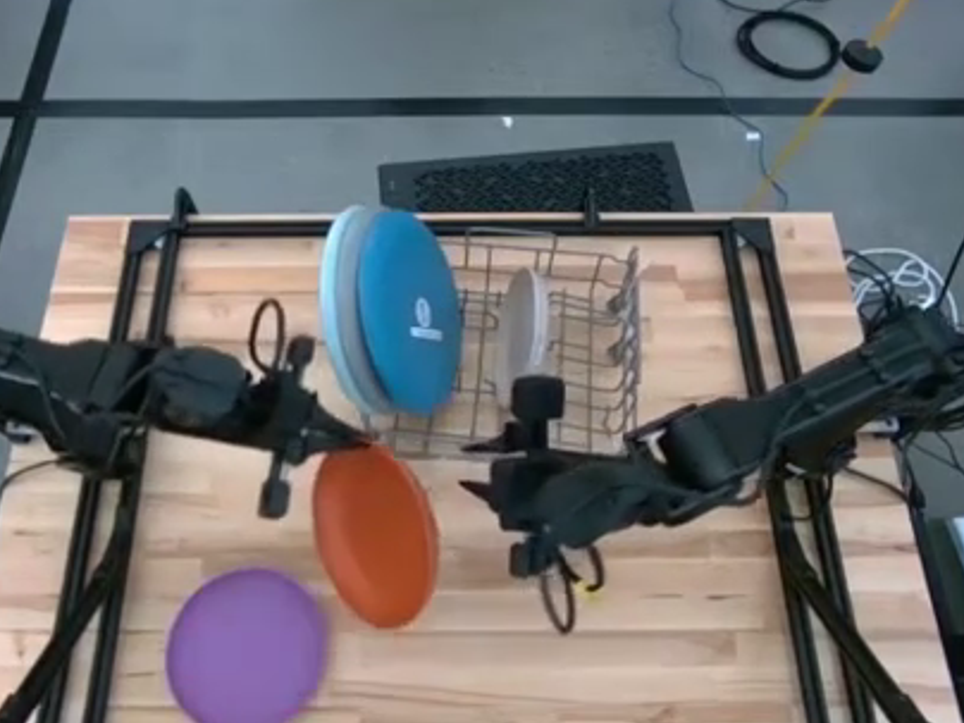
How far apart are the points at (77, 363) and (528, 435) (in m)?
0.417
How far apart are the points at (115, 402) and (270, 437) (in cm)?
14.1
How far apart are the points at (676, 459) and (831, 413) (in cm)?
12.7
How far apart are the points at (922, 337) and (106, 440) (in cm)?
86.8
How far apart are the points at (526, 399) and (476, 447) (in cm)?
8.9
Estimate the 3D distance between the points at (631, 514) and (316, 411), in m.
0.321
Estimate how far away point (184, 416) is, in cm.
66.4
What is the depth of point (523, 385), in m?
0.693
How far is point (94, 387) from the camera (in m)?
0.683
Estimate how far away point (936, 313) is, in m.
0.675
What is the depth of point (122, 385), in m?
0.690
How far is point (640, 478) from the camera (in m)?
0.587
